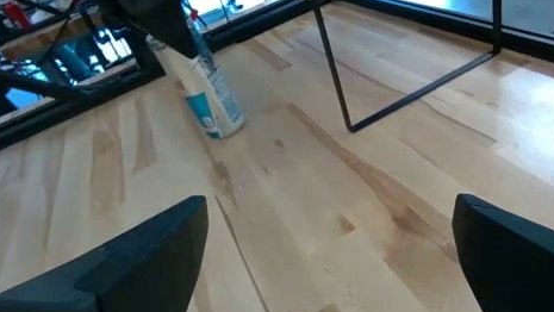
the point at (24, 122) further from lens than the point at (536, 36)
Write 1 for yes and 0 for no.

1

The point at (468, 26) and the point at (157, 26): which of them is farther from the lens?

The point at (468, 26).

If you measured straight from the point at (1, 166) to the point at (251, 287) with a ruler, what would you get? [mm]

Roughly 542mm.

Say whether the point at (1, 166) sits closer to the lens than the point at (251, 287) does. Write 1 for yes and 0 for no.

0

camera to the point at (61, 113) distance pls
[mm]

It's about 698mm away.

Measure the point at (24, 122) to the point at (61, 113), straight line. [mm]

65mm

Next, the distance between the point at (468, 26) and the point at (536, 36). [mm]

My estimate is 85mm.

